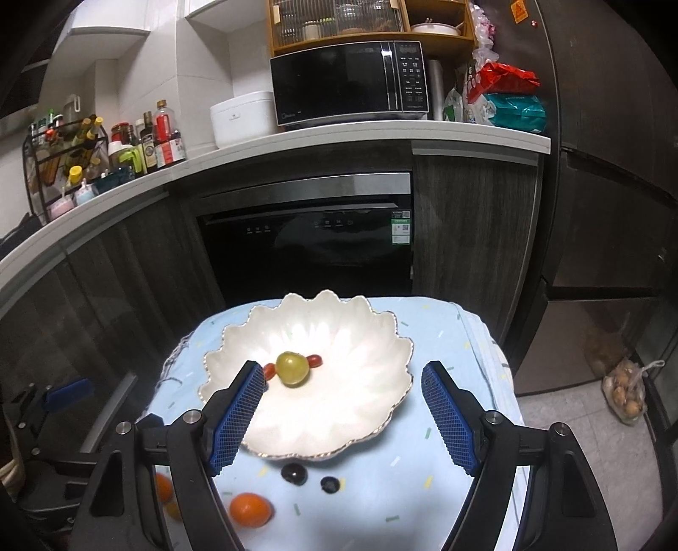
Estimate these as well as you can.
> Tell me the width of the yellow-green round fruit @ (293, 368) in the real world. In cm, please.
about 4.6 centimeters
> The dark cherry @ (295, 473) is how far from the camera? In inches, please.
about 8.9 inches
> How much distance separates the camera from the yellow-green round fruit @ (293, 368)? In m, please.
about 0.329 meters
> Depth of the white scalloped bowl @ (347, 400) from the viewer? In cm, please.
about 31.8 centimeters
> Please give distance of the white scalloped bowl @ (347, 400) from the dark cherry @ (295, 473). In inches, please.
about 4.7 inches
